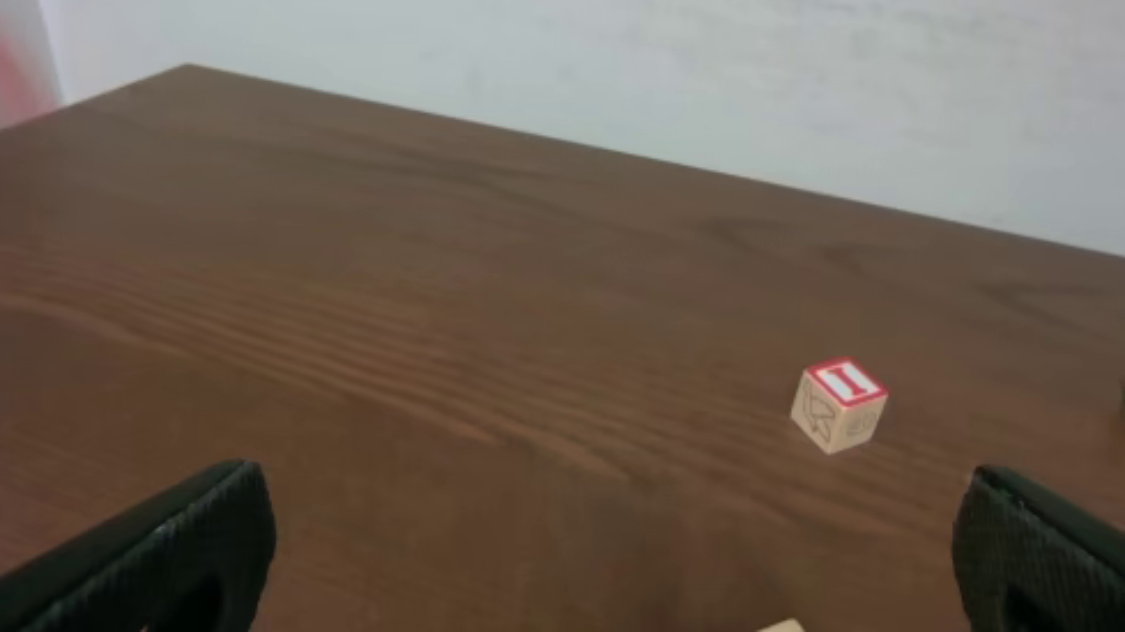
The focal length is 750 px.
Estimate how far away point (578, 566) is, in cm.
28.7
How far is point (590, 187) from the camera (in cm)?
58.1
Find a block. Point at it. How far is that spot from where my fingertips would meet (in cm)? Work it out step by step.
Where the fingertips would meet: at (601, 502), depth ≈ 9.5 cm
Block: at (840, 398), depth ≈ 34.7 cm
Forward = object depth − fingertip depth = 34.7 − 9.5 = 25.2 cm
Right of the fingertips ≈ 10.9 cm
Down from the fingertips ≈ 4.1 cm
Straight-line distance = √(forward² + right² + down²) = √(25.2² + 10.9² + 4.1²) = 27.8 cm
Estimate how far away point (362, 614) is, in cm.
26.1
